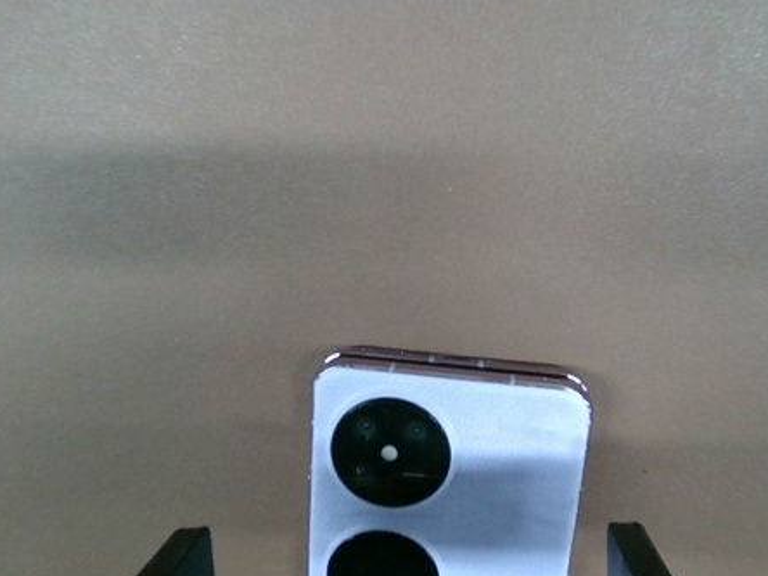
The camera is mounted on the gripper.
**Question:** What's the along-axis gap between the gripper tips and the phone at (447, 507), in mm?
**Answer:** 14 millimetres

